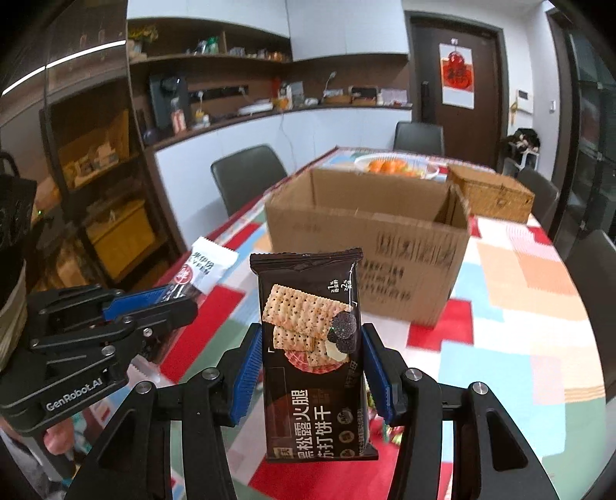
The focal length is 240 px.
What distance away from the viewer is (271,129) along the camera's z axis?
4.585 ft

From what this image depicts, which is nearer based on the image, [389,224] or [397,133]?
[389,224]

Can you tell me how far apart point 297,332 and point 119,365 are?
8.4cm

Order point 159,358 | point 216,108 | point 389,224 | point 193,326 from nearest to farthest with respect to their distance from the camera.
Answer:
point 159,358 < point 389,224 < point 193,326 < point 216,108

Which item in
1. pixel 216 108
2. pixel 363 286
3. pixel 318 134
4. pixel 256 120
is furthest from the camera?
pixel 318 134

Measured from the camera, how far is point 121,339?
0.07 metres

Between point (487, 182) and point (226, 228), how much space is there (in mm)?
666

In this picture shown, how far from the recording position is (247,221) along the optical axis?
562 mm

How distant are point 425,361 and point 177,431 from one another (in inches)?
12.13

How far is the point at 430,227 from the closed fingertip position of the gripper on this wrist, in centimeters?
14.7

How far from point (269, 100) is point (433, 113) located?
1.55 metres

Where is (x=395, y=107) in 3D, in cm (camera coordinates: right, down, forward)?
(68.7, -130.2, 155.3)

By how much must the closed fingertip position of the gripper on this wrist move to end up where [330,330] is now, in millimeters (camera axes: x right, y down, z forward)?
(7, -7, -25)

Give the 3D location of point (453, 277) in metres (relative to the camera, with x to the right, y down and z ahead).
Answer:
(0.150, 0.014, 0.219)

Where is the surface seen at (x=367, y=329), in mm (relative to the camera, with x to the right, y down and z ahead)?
(25, 29, 104)

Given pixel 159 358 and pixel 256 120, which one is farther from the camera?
pixel 256 120

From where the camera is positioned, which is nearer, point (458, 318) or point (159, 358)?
point (159, 358)

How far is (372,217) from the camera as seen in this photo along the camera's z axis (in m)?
0.22

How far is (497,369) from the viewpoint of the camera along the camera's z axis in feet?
0.69

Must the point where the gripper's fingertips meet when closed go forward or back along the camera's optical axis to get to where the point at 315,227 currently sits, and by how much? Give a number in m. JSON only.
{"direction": "forward", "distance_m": 0.127}

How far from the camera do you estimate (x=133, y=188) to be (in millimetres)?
1064

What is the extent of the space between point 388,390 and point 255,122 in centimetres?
153.9

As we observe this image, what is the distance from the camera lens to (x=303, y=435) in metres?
0.09

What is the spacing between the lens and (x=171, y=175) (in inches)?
33.56

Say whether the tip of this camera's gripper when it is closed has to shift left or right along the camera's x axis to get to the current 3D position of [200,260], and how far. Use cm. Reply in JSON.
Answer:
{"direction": "left", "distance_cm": 7.3}

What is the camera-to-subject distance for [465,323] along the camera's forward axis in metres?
0.27

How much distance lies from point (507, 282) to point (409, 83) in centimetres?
212.4
